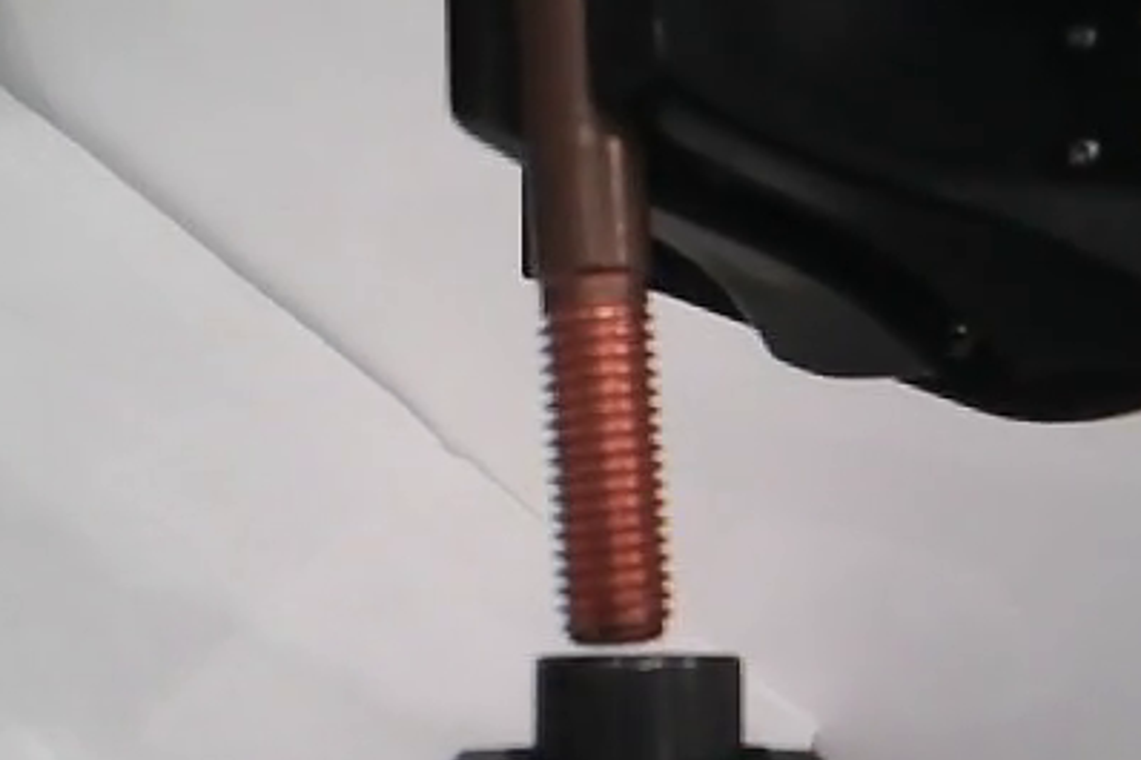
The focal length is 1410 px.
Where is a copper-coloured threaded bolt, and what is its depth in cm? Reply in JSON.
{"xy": [606, 451], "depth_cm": 10.9}
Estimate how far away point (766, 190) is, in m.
0.125
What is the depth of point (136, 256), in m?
0.735
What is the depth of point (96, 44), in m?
0.761
